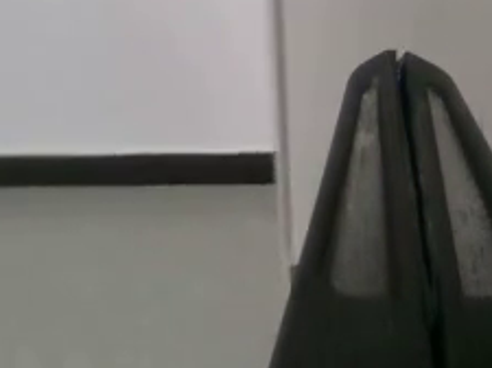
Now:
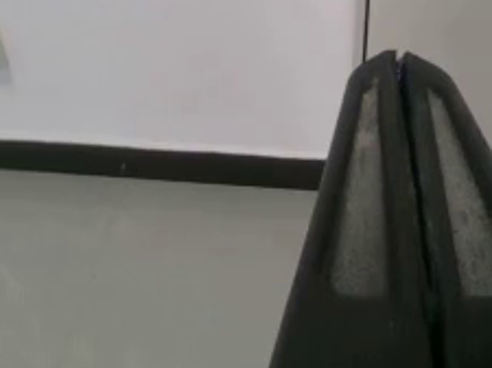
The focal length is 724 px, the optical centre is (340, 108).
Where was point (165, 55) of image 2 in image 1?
[88, 59]
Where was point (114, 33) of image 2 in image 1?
[35, 41]
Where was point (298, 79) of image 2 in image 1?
[224, 74]
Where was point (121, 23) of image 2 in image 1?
[40, 29]
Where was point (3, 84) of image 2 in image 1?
out of view
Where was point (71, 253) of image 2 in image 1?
[7, 266]
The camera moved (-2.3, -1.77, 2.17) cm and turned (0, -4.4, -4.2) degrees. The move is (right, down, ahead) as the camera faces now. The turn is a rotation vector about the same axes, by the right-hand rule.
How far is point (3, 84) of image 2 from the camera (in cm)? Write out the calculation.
Match in image 1: out of view, so can't triangulate
Estimated depth ≈ 112.8 cm
